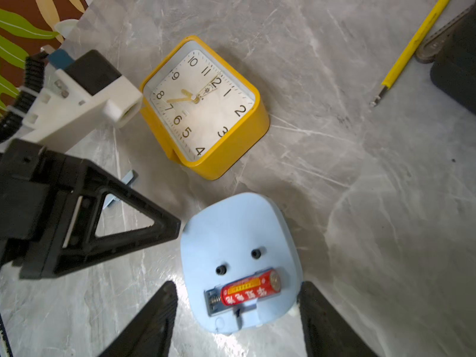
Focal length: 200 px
The camera sees the blue alarm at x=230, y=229 at a depth of 16.1 centimeters.
The sideways correction needed to align the end effector with the red battery is 0.9 centimeters right.
The left/right displacement of the blue alarm relative to the tool tip is 0.6 centimeters left.
